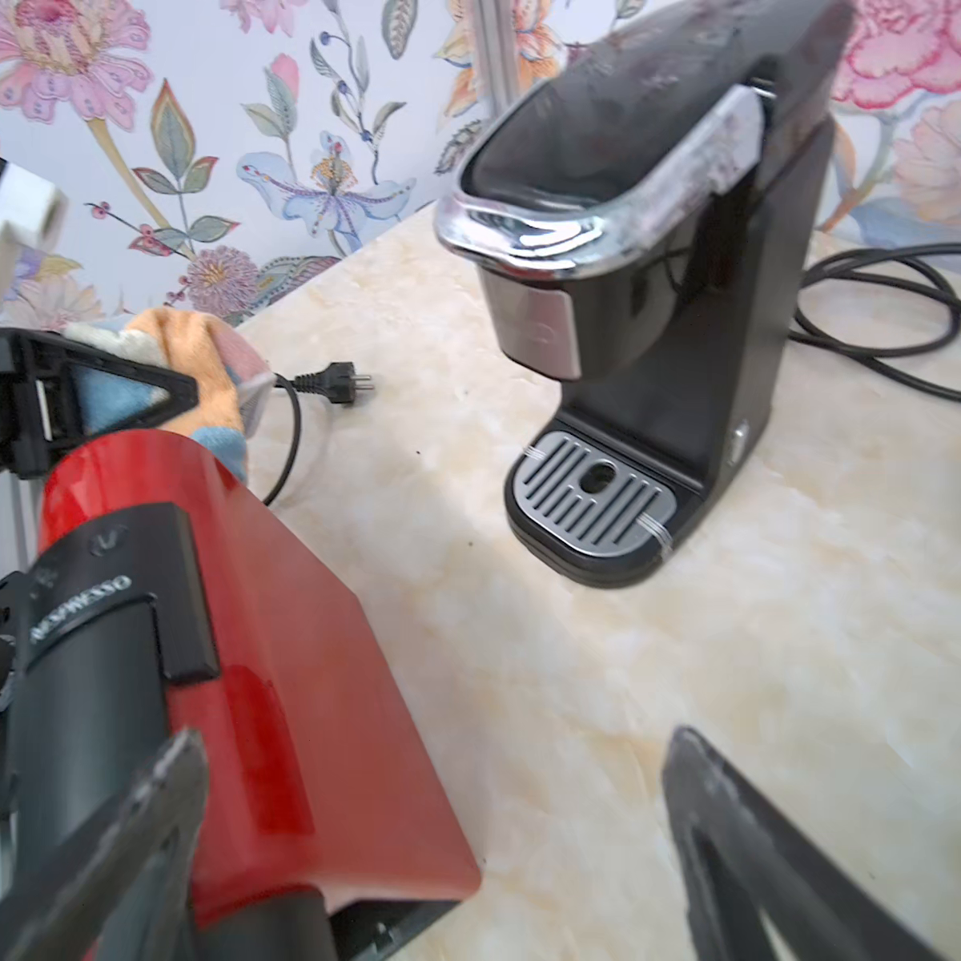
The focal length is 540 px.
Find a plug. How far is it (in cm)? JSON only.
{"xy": [335, 382], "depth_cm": 49.4}
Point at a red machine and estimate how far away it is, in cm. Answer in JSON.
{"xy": [197, 625], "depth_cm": 16.8}
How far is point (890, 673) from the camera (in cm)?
27.5
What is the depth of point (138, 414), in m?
0.285
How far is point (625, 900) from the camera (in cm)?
25.0
